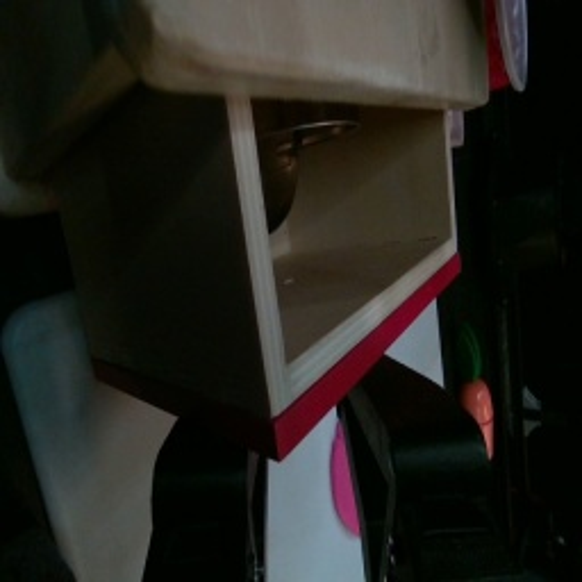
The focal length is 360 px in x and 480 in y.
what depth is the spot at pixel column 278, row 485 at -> 6.4 inches
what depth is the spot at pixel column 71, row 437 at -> 4.0 inches
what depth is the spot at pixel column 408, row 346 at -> 10.3 inches
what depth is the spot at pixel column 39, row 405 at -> 3.8 inches
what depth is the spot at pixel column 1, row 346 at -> 3.6 inches
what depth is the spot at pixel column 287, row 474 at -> 6.6 inches
